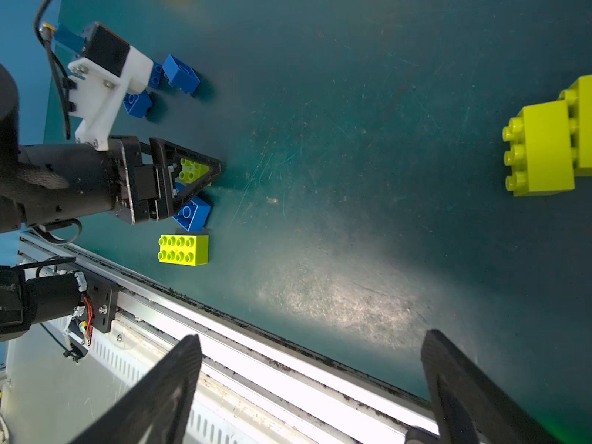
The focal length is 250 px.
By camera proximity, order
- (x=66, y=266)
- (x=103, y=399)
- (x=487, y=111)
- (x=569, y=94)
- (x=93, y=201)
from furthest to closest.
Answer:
(x=66, y=266) → (x=103, y=399) → (x=93, y=201) → (x=487, y=111) → (x=569, y=94)

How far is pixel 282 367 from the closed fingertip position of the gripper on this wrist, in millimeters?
179

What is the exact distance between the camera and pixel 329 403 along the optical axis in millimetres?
226

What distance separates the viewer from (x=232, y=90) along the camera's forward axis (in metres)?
0.287

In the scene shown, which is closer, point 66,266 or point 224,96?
point 224,96

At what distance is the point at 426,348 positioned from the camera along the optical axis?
9.4 cm

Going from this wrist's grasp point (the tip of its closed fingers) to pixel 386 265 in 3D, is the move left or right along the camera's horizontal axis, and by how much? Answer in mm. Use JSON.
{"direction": "right", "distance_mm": 74}

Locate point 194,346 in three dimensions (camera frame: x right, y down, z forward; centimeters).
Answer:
(-3.7, 4.2, 9.6)

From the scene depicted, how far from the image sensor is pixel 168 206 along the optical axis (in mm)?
227

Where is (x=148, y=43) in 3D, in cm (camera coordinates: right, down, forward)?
(-22.1, -25.2, 36.5)

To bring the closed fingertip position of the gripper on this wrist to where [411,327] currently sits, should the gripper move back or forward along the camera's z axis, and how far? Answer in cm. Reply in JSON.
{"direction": "forward", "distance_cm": 10.0}

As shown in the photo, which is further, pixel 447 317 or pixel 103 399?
pixel 103 399

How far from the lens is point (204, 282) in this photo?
303 millimetres

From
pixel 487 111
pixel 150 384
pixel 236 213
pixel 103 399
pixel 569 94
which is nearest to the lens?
pixel 150 384

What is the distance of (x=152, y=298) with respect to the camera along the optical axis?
343mm

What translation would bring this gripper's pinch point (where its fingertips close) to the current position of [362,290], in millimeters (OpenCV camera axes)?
(56, 10, 119)

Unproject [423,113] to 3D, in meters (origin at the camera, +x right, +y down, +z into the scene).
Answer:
(0.103, -0.082, 0.193)

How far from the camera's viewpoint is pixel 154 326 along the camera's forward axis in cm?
34.0

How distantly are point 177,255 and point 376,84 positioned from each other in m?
0.266

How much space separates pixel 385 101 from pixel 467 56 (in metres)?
0.063

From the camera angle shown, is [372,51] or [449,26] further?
[372,51]

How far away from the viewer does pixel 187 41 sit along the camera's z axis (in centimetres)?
32.5

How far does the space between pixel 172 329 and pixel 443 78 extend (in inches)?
14.88

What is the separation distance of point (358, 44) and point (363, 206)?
0.454ft

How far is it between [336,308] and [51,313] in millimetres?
416

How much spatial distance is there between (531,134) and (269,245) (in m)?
0.215

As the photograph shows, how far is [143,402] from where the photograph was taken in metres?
0.068
